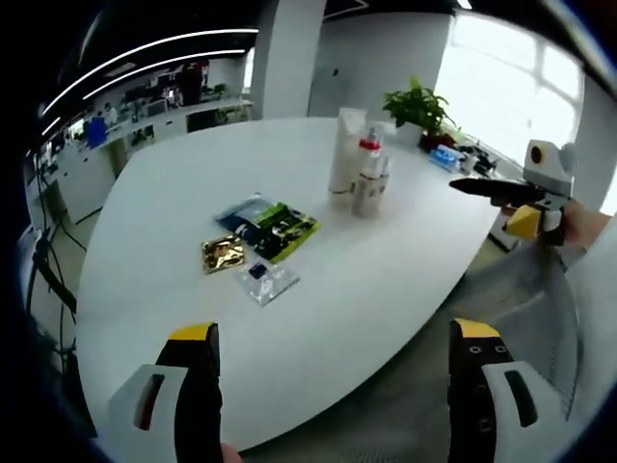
If the potted plant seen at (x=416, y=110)'s image x-coordinate (increasing rightward) were mistakenly reported using the gold packet seen at (x=224, y=253)'s, would the value be too small or too large?

too small

Working left-to-right across the frame, which of the gold packet seen at (x=224, y=253) and the potted plant gets handled last, the potted plant or the gold packet seen at (x=224, y=253)?

the potted plant

Rotate this image 180 degrees: would the potted plant then appear higher than the shorter white bottle seen at (x=367, y=197)?

no

First claim: the potted plant is nearer the camera than the gold packet seen at (x=224, y=253). Second claim: the gold packet seen at (x=224, y=253) is nearer the camera than the potted plant. Which is false, the first claim or the second claim?

the first claim

